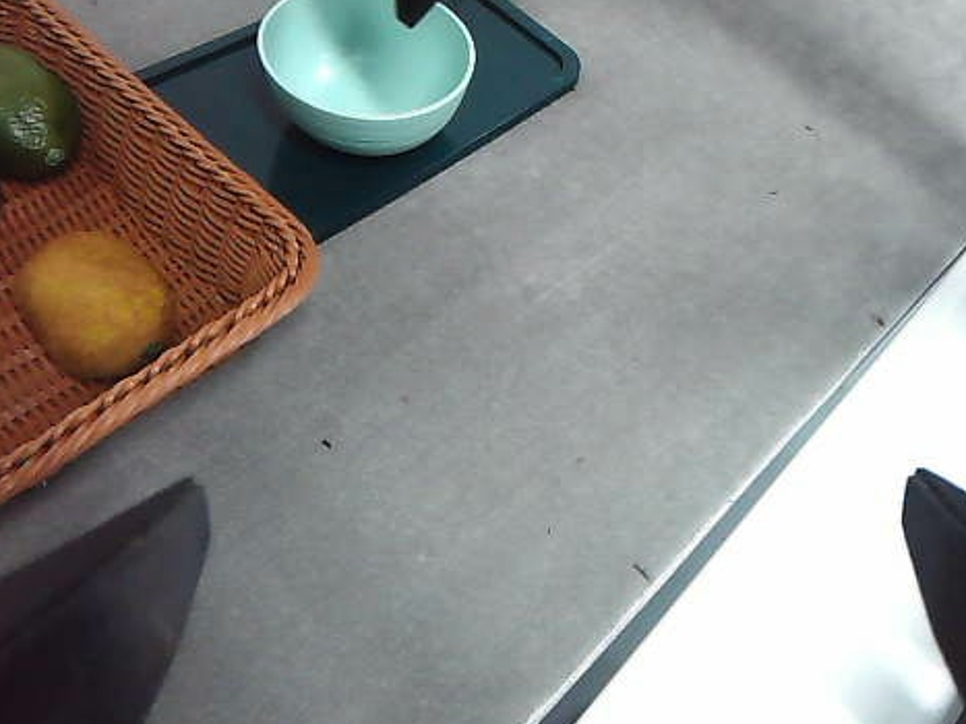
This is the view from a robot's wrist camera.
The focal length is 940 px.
In pixel coordinates with the origin at the top-left and y increasing downward, which has the smaller y value: the yellowish fruit or the green fruit near (11, 108)?
the green fruit
To approach the yellowish fruit from its side facing away from the gripper, should you come in from the left or right, in the camera's view?
left
If the robot was trying to centre the green fruit near (11, 108), did its aim overshoot to the right?
yes
